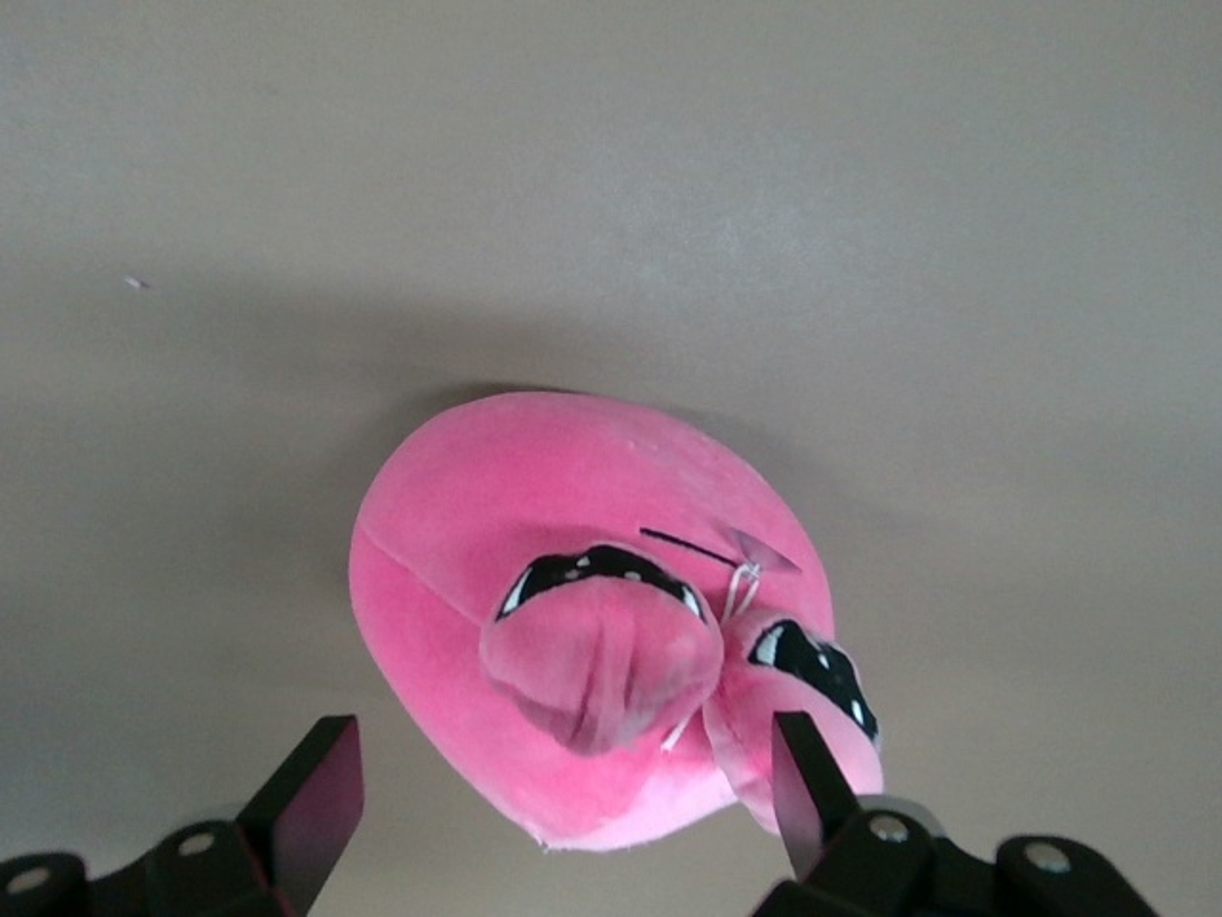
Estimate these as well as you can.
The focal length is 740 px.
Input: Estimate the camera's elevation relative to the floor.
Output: 0.325m
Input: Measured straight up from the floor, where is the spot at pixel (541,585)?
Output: 0.160m
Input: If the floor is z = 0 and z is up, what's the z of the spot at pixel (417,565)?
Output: 0.114m
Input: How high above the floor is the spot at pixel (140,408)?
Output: 0.000m
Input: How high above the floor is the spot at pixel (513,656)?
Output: 0.169m
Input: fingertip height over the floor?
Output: 0.180m
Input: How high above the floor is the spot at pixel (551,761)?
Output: 0.145m
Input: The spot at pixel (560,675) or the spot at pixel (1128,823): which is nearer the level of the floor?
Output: The spot at pixel (1128,823)
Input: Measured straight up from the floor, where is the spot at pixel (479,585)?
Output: 0.130m
